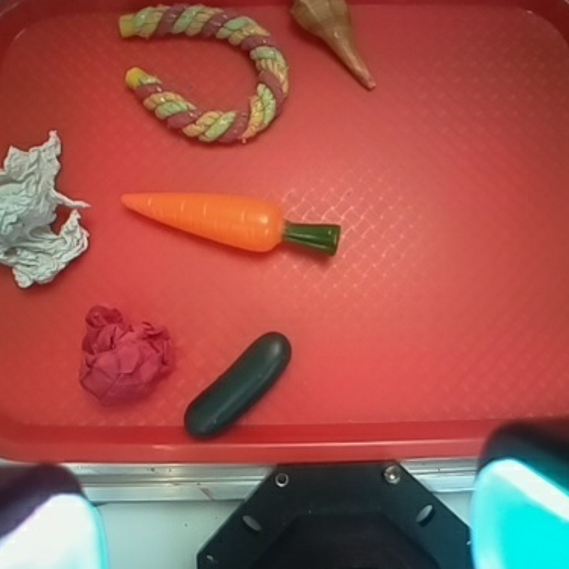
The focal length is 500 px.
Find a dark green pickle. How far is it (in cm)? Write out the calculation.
Pixel: (239, 384)
Edge pixels: (190, 435), (288, 340)
Span in pixels = sqrt((288 - 190)^2 + (435 - 340)^2) = 136 px
Real span ≈ 7.2 cm
Depth = focal length * real span / span in pixels = 500 * 7.2 / 136 = 26.5 cm
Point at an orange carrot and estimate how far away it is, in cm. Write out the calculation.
Pixel: (230, 221)
Edge pixels: (121, 199), (338, 242)
Span in pixels = sqrt((338 - 121)^2 + (242 - 199)^2) = 221 px
Real span ≈ 12.7 cm
Depth = focal length * real span / span in pixels = 500 * 12.7 / 221 = 28.7 cm
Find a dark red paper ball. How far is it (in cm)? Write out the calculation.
Pixel: (125, 356)
Edge pixels: (83, 352), (174, 360)
Span in pixels = sqrt((174 - 83)^2 + (360 - 352)^2) = 91 px
Real span ≈ 4.7 cm
Depth = focal length * real span / span in pixels = 500 * 4.7 / 91 = 25.8 cm
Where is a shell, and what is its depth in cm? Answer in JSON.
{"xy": [330, 22], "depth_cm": 29.6}
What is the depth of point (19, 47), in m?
0.301
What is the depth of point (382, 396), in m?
0.283
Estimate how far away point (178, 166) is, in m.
0.295
